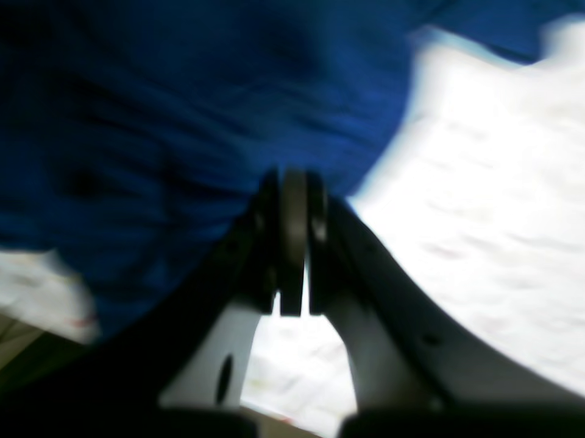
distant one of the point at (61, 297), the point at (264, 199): The point at (61, 297)
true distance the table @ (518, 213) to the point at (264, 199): 19.3 cm
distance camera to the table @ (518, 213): 21.2 cm
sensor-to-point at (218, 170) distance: 18.0 cm
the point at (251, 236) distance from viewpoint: 8.3 cm
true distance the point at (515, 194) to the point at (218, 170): 18.3 cm
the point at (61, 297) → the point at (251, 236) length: 19.0 cm
